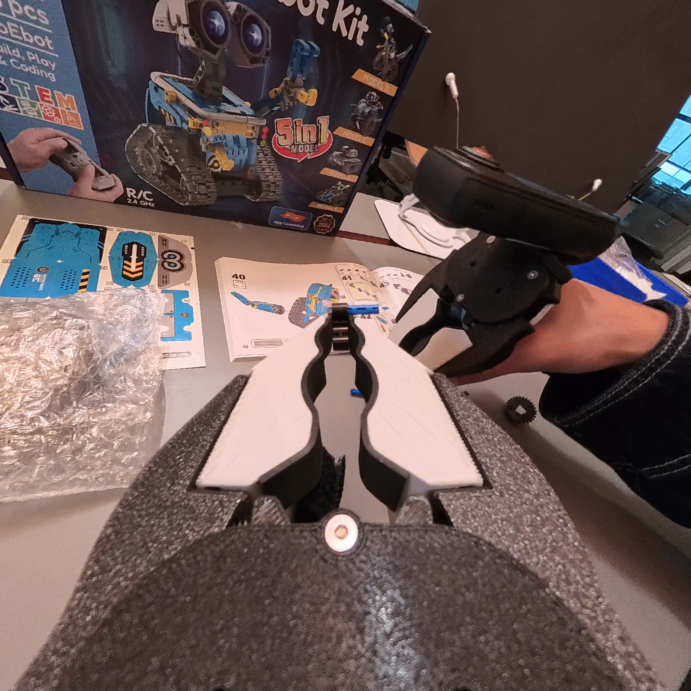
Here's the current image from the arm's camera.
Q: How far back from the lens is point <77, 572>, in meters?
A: Point <77, 572> sits about 0.132 m away.
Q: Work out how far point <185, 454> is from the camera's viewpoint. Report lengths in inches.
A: Its depth is about 2.7 in.
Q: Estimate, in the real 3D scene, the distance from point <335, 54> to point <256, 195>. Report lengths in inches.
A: Best guess: 5.8 in.
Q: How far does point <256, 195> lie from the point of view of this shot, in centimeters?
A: The camera is 33.0 cm from point <256, 195>.
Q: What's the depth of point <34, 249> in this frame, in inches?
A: The depth is 9.0 in.
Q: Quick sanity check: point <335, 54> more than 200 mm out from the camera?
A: yes
